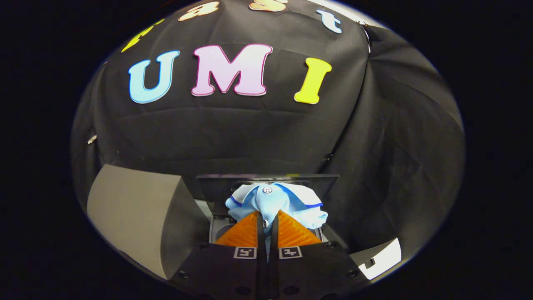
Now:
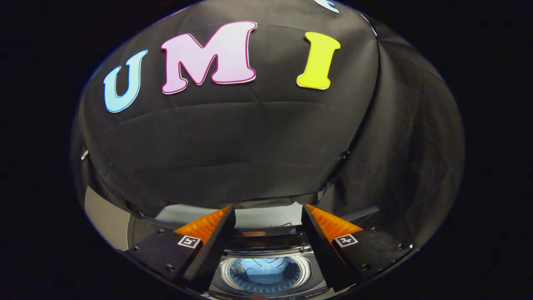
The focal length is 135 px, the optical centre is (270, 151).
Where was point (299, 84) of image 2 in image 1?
[295, 99]
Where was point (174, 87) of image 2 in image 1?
[202, 91]
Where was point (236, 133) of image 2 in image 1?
[245, 133]
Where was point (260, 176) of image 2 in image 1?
[258, 169]
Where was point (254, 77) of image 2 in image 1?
[265, 92]
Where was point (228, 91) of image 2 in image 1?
[245, 101]
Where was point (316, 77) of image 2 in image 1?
[309, 94]
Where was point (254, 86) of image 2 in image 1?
[264, 98]
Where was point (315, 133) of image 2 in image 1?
[305, 137]
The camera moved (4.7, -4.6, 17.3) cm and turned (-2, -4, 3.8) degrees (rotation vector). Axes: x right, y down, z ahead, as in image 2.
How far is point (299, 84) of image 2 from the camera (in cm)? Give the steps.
In image 1: (295, 99)
Lens distortion: too large to triangulate
Estimated depth ≈ 42.7 cm
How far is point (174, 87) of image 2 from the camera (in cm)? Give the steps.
In image 1: (202, 91)
Lens distortion: too large to triangulate
Estimated depth ≈ 33.6 cm
